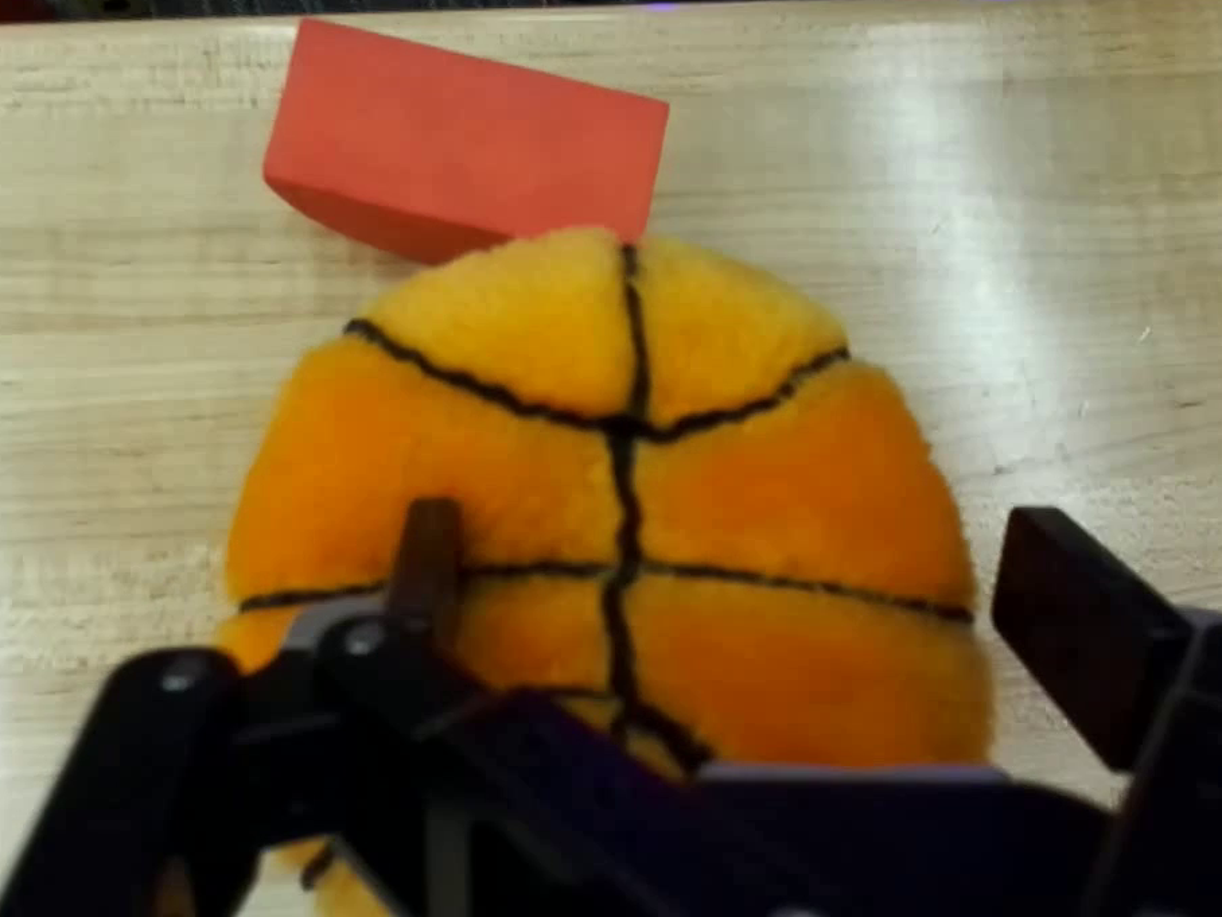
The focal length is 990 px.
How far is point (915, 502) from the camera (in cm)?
14.9
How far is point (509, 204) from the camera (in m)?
0.21
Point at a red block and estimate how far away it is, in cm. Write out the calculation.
Position in the image: (470, 138)
Edges: (277, 118), (650, 207)
Apparent size = √((650 − 277)² + (207 − 118)²) = 383 px
Real size ≈ 8.0 cm
Distance from the camera = focal length × real size / apparent size = 990 × 8.0 / 383 = 20.7 cm
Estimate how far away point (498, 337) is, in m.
0.15
